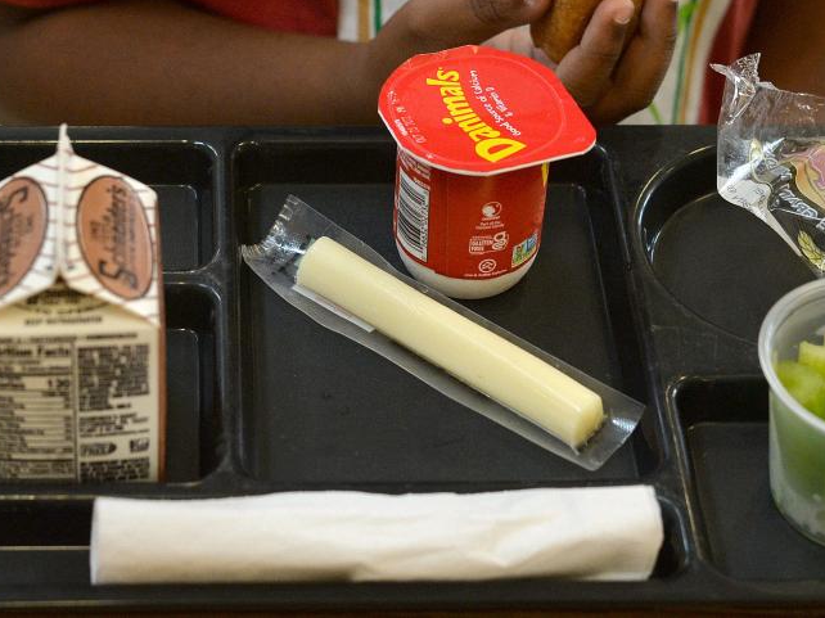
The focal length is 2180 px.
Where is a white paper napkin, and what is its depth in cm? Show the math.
Position in the image: (379, 536)
Edges: (90, 544), (661, 532)
Span in pixels = sqrt((661 - 90)**2 + (544 - 532)**2) = 571 px
Real span ~ 16.0 cm
Distance = focal length * real span / span in pixels = 2180 * 16.0 / 571 = 61.1 cm
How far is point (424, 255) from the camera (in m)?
0.698
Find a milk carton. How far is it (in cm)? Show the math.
Position in the image: (66, 326)
Edges: (63, 129), (68, 481)
Span in pixels = sqrt((68 - 63)**2 + (481 - 129)**2) = 352 px
Real span ~ 9.8 cm
Distance = focal length * real span / span in pixels = 2180 * 9.8 / 352 = 60.7 cm
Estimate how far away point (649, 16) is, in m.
0.731
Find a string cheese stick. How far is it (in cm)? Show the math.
Position in the image: (452, 341)
Edges: (303, 256), (599, 425)
Span in pixels = sqrt((599 - 303)**2 + (425 - 256)**2) = 341 px
Real span ~ 10.6 cm
Distance = focal length * real span / span in pixels = 2180 * 10.6 / 341 = 67.8 cm
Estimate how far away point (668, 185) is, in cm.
74.6
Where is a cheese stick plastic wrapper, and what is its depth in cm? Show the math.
Position in the image: (438, 339)
Edges: (265, 239), (620, 443)
Span in pixels = sqrt((620 - 265)**2 + (443 - 239)**2) = 409 px
Real span ~ 12.8 cm
Distance = focal length * real span / span in pixels = 2180 * 12.8 / 409 = 68.2 cm
